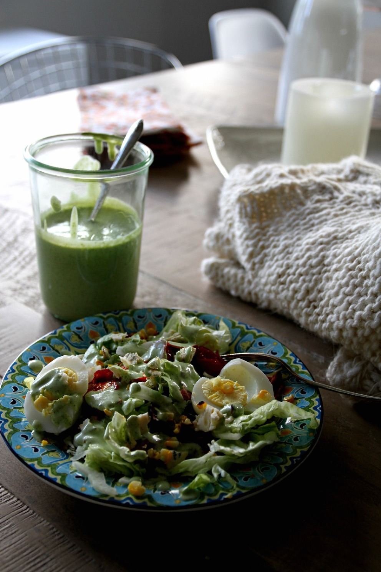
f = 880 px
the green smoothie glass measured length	5.7 in
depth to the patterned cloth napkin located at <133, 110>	45.0 in
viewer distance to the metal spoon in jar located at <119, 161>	27.9 in
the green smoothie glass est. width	3.4 in
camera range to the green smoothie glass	27.5 in
